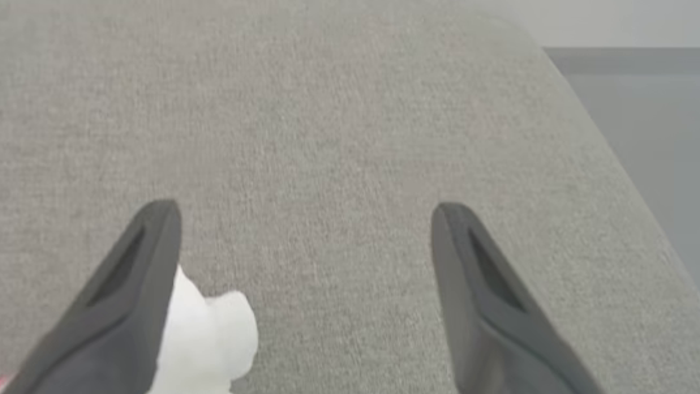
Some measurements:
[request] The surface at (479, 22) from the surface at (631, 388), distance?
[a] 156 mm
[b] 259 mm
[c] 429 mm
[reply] [b] 259 mm
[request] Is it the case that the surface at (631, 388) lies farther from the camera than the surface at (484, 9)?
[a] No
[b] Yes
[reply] [a] No
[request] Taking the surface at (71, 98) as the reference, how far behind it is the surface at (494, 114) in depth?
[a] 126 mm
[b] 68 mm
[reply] [b] 68 mm
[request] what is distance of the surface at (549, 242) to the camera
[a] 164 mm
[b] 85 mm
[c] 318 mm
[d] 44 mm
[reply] [c] 318 mm
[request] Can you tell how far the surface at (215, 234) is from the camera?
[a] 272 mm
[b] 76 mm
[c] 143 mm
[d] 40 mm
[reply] [a] 272 mm
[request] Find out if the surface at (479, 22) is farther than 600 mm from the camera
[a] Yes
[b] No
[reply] [b] No
